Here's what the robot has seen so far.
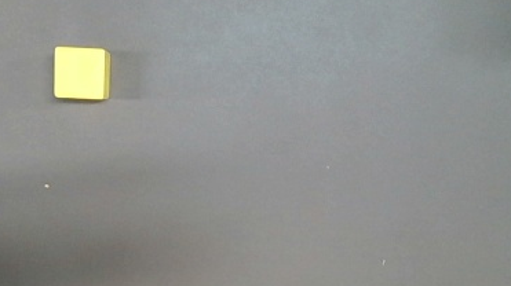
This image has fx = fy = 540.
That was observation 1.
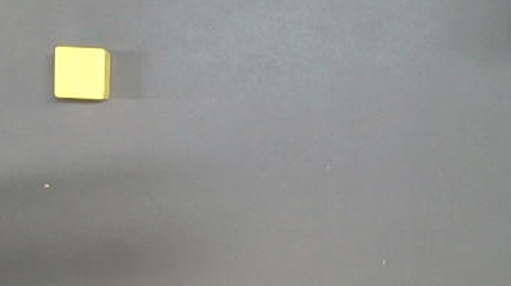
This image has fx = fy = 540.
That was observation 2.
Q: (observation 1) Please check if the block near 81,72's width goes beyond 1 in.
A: yes
